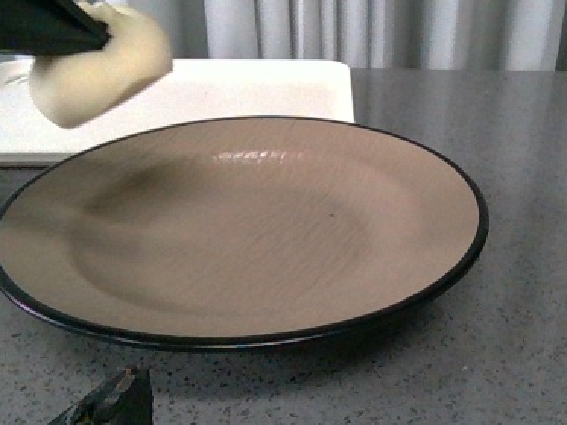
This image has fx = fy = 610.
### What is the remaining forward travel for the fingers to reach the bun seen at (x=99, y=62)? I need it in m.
About 0.181 meters.

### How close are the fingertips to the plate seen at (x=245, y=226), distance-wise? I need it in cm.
Looks like 23.0 centimeters.

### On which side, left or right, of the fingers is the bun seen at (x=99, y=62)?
It's left for the bun seen at (x=99, y=62).

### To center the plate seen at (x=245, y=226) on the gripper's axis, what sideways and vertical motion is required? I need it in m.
Move the gripper 0.056 meters left and 0.081 meters down.

